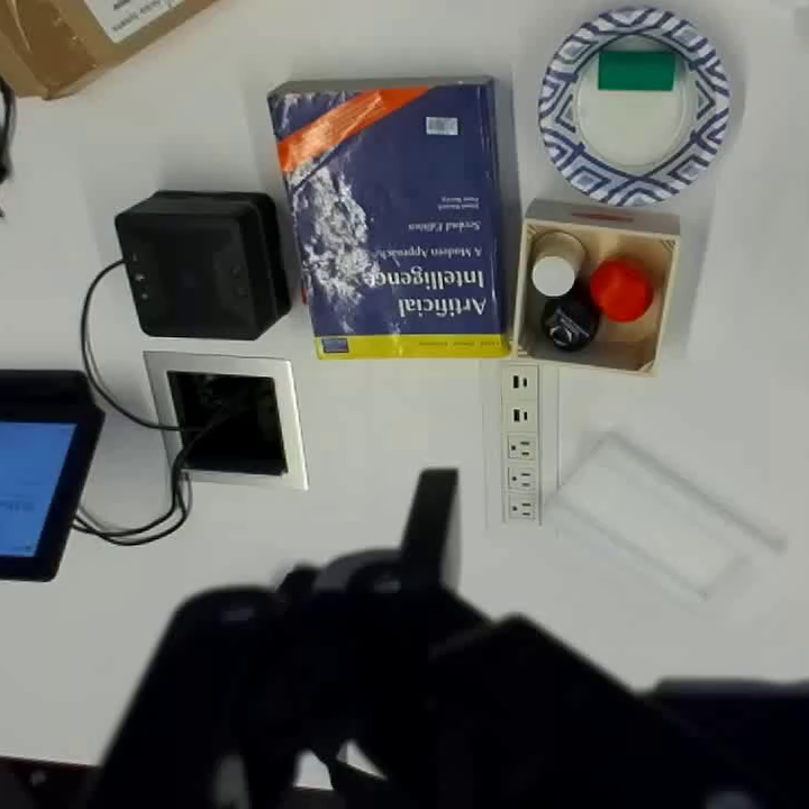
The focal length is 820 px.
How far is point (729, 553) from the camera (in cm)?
88.4
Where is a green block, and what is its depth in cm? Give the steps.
Position in the image: (637, 71)
Edge pixels: (598, 70), (680, 70)
Size in pixels = 680 - 598 = 82 px
True size: about 6.3 cm
Distance from the camera = focal length * true size / size in pixels = 820 * 6.3 / 82 = 63.0 cm
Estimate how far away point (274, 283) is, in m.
0.766
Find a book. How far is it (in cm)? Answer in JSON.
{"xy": [394, 224], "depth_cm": 70.7}
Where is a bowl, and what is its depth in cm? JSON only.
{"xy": [564, 106], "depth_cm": 67.1}
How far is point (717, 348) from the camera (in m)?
0.772
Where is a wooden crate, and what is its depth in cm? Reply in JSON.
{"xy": [656, 306], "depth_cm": 74.5}
